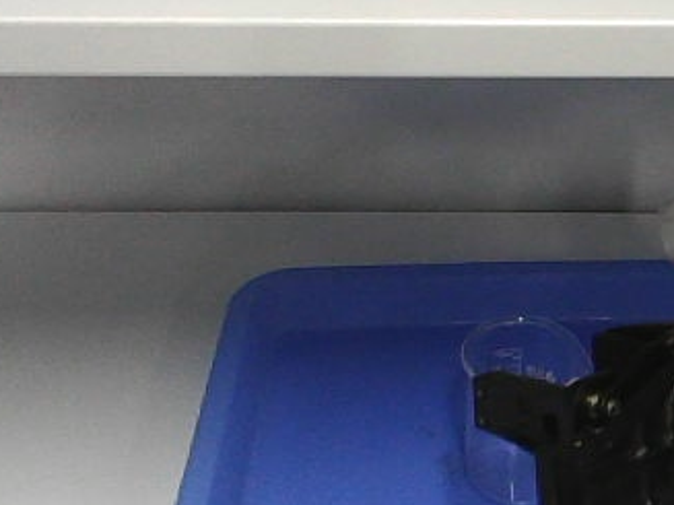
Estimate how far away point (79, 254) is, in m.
0.695
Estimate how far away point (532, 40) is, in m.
0.310
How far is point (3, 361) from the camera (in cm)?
59.1
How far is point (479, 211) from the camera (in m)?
0.751
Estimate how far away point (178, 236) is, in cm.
71.4
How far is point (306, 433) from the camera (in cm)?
53.6
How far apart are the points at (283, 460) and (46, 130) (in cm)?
34.1
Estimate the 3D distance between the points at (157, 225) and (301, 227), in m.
0.104
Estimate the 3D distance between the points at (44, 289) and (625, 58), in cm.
48.6
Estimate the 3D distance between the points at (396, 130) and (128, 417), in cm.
27.3
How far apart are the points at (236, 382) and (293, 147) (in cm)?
23.6
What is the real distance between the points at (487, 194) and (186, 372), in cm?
26.3
